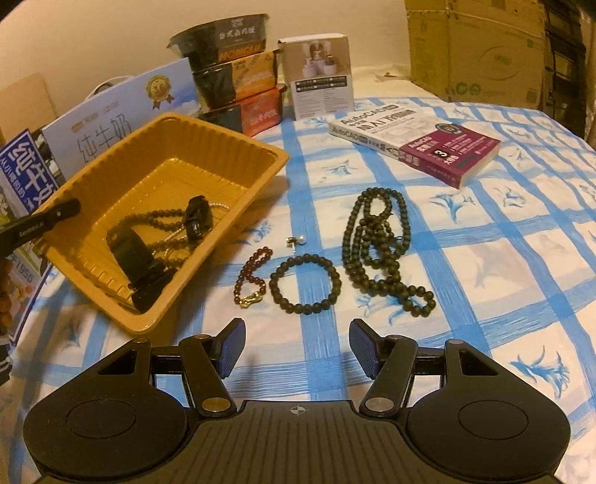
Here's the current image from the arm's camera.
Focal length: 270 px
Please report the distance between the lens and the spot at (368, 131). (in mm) 412 mm
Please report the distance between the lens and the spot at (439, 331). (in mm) 191 mm
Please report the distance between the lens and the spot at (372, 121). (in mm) 445 mm
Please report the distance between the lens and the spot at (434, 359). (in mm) 80 mm
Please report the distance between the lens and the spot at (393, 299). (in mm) 220 mm
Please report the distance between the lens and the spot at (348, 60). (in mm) 464 mm
